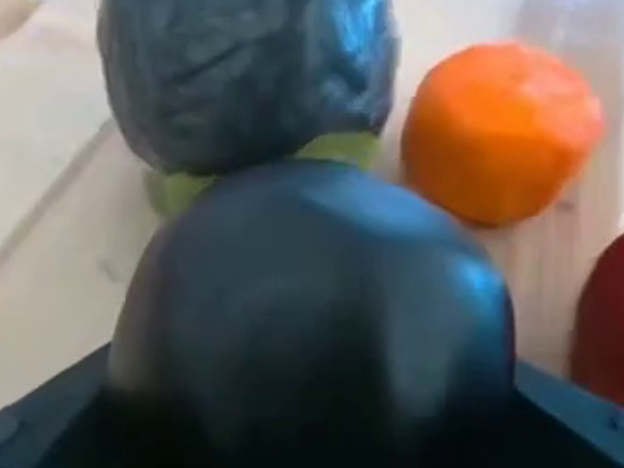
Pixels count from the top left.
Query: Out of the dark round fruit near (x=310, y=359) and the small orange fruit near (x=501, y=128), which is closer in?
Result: the dark round fruit
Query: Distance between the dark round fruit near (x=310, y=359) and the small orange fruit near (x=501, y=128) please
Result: 9 cm
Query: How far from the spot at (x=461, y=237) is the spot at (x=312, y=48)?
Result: 4 cm
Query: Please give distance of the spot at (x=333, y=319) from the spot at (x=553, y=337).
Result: 9 cm
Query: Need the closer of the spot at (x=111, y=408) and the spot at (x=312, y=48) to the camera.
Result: the spot at (x=111, y=408)
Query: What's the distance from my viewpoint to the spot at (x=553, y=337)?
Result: 14 cm
